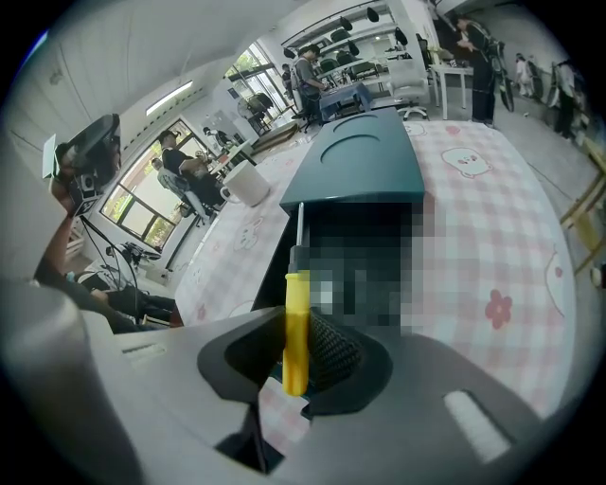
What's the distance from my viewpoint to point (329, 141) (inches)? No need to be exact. approximately 8 in
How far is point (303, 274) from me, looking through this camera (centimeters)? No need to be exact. approximately 11 cm
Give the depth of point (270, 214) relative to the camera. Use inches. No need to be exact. approximately 12 in
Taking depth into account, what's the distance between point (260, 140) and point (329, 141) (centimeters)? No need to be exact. approximately 522 cm
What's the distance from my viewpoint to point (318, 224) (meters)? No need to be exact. approximately 0.16 m
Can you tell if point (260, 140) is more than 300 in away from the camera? no
